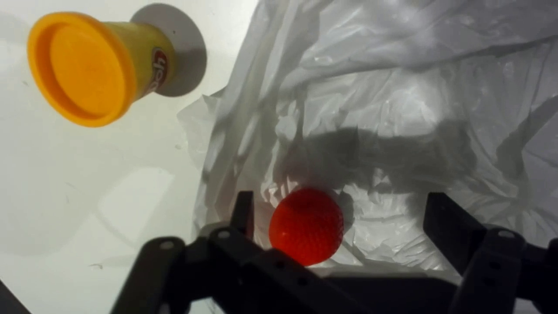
Which is closest to the camera between the spot at x=140, y=219 and the red ball @ x=306, y=226? Return JSON.
Answer:
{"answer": "red ball @ x=306, y=226"}
How far back from the lens is the spot at x=132, y=169 (inches)? A rough figure will do. Return JSON.
Answer:
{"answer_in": 9}
I want the one farther from the camera, the spot at x=256, y=195 or the spot at x=232, y=233. Return JSON.
Answer:
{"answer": "spot at x=256, y=195"}
Ranking the spot at x=30, y=105 and the spot at x=32, y=15 by distance from the camera, which comes out farther? Return JSON.
Answer:
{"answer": "spot at x=30, y=105"}
Is the camera more than 14 inches away from the spot at x=330, y=202? Return JSON.
Answer:
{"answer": false}
